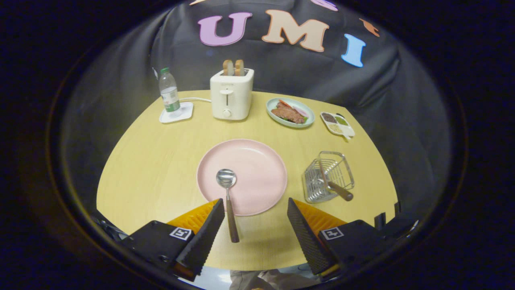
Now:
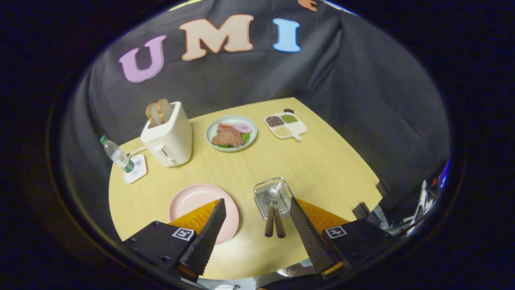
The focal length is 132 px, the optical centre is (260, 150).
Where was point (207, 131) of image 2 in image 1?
[268, 103]
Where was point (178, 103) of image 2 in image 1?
[251, 70]
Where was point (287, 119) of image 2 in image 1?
[340, 120]
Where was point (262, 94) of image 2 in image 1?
[321, 94]
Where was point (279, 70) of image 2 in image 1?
[341, 78]
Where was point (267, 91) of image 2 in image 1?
[326, 93]
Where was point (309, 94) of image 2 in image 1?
[359, 109]
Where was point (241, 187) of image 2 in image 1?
[290, 160]
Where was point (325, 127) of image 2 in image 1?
[367, 139]
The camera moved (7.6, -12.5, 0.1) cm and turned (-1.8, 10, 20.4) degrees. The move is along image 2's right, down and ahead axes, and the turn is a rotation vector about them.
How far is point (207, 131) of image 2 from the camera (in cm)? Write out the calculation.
In image 1: (268, 103)
Lens distortion: too large to triangulate
Estimated depth ≈ 48.2 cm
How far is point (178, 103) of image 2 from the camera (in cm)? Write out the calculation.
In image 1: (251, 70)
Lens distortion: too large to triangulate
Estimated depth ≈ 39.2 cm
